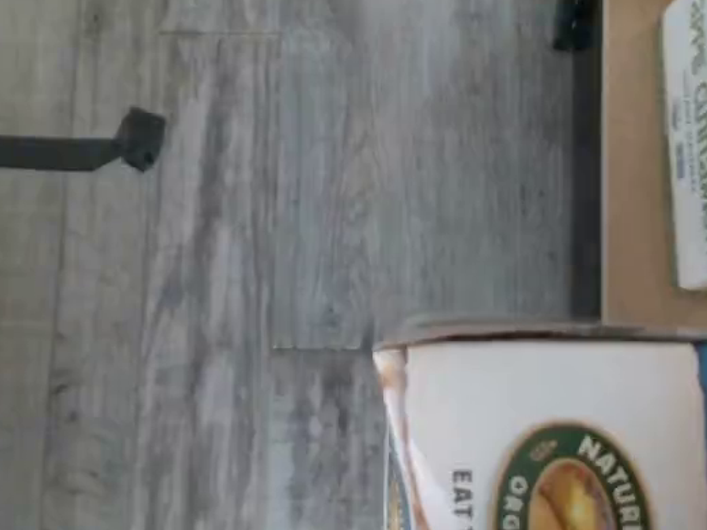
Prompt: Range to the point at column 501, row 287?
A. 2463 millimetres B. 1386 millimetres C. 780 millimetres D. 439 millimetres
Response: D

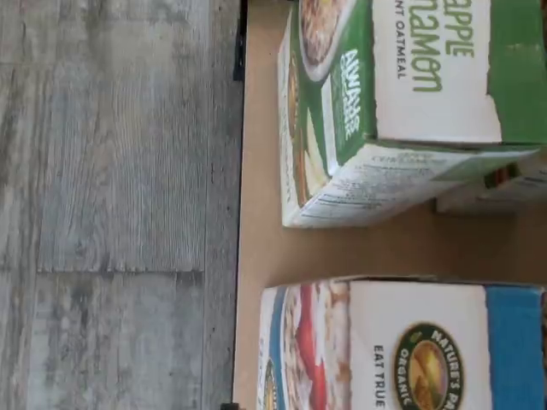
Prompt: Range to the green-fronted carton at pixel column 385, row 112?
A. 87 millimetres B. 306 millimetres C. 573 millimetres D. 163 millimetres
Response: D

